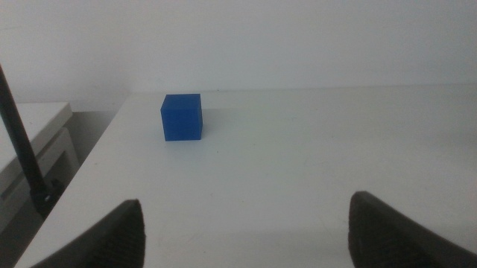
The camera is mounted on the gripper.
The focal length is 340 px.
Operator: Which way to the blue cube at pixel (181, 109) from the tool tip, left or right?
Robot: Pretty sure it's left.
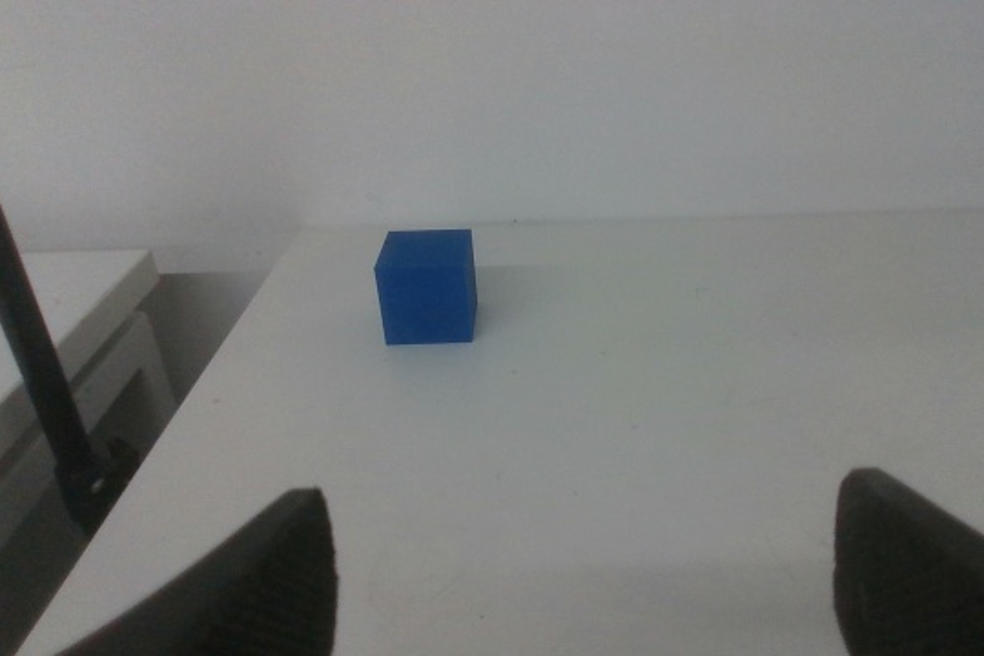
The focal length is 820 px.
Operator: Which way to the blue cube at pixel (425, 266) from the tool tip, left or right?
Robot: Pretty sure it's left.
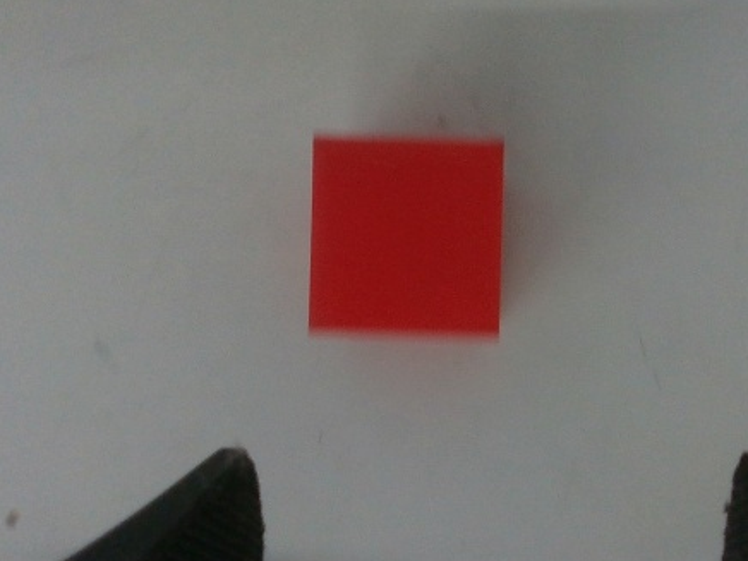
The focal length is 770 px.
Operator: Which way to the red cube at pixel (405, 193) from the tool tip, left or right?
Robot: Pretty sure it's left.
